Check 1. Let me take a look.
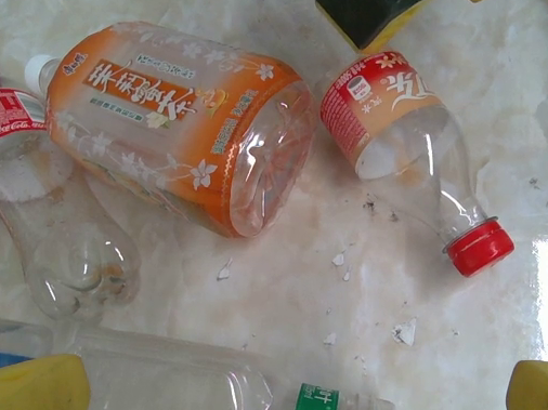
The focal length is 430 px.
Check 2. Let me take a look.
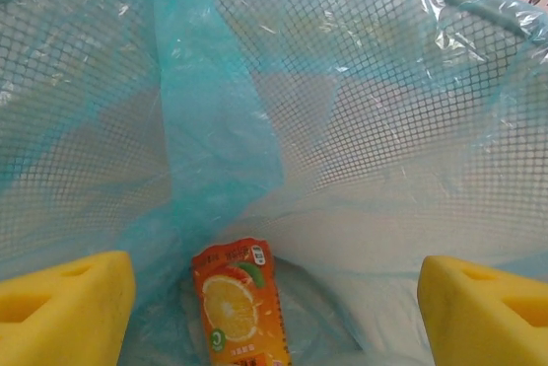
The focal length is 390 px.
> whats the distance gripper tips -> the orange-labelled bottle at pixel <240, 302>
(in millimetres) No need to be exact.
approx. 215 millimetres
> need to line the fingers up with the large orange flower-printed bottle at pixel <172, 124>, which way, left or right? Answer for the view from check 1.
left
